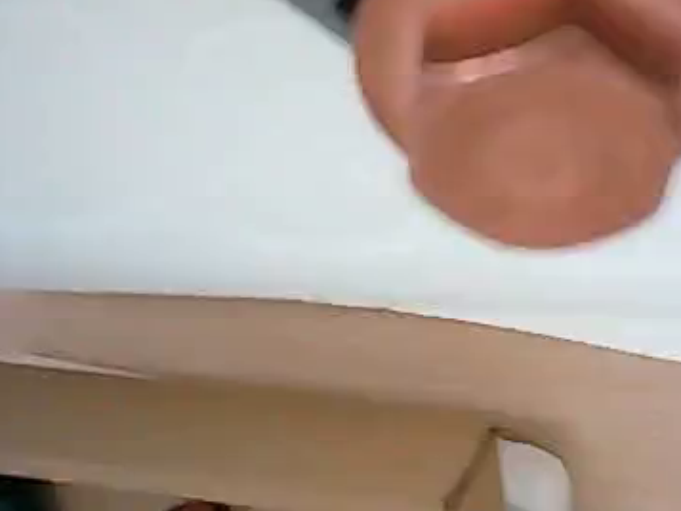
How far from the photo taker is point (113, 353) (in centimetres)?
25.7

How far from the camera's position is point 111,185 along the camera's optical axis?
24.1 centimetres

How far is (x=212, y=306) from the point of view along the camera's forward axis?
0.811ft

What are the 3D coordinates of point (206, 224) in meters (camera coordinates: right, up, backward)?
(-0.037, 0.009, -0.240)

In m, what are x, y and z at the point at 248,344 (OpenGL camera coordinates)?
(-0.026, -0.025, -0.247)

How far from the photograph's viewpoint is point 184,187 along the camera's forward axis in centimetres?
23.7

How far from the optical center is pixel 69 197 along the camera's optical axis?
9.63 inches

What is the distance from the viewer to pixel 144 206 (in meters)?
0.241

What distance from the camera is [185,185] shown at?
9.35 inches

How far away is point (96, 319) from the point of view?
0.255m
